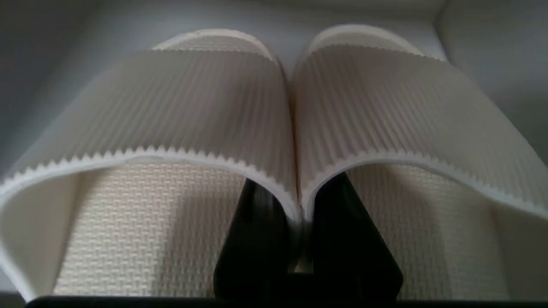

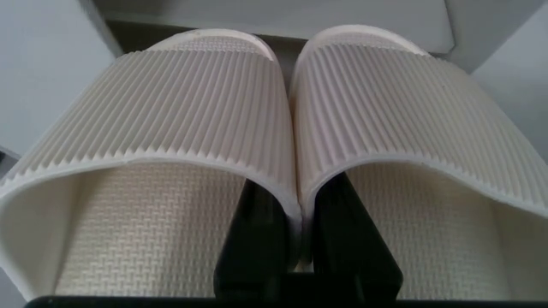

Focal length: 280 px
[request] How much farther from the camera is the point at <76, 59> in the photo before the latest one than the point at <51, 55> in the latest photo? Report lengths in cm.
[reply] 2.6 centimetres.
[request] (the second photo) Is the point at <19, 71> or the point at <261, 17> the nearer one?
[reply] The point at <19, 71>.
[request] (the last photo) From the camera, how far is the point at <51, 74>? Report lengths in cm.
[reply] 18.3 centimetres.
